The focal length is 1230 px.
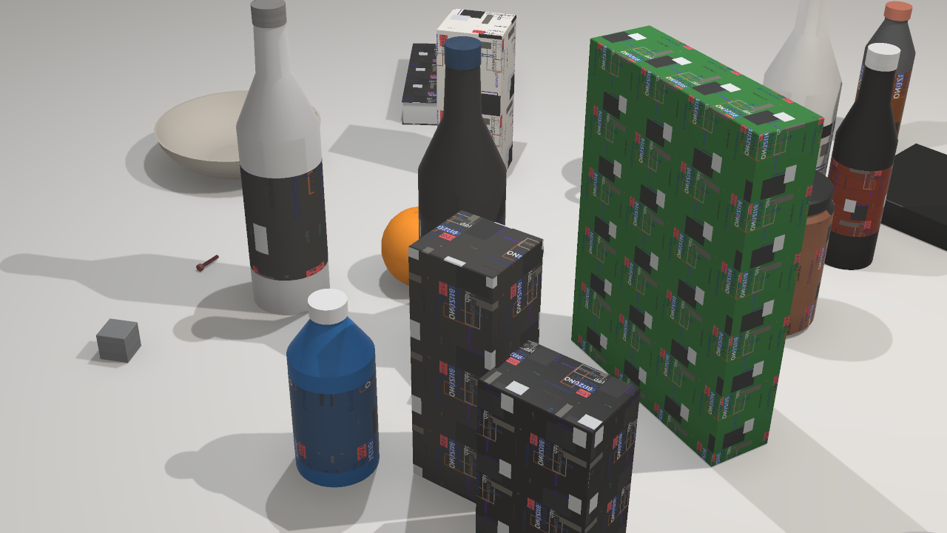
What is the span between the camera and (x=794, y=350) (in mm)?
1150

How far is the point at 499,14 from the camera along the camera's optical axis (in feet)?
4.51

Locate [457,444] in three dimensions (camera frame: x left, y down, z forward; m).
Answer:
(0.012, 0.138, 0.951)

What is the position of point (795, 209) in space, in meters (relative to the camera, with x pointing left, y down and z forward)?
(-0.238, -0.042, 0.907)

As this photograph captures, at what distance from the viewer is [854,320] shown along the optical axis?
1193mm

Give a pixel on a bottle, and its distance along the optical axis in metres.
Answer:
(281, 175), 1.110 metres

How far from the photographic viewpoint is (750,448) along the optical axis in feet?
3.37

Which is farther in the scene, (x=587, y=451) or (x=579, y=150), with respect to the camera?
(x=579, y=150)

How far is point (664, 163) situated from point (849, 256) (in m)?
0.40

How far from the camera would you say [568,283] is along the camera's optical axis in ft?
4.08

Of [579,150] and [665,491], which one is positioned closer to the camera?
[665,491]

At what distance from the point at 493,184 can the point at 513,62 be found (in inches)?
15.81

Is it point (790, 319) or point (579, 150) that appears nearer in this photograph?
point (790, 319)

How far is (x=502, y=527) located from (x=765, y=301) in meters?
0.26

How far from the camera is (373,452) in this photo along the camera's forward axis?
0.99 meters

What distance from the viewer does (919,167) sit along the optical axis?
4.599ft

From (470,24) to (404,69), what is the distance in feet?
1.21

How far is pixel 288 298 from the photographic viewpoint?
1181 mm
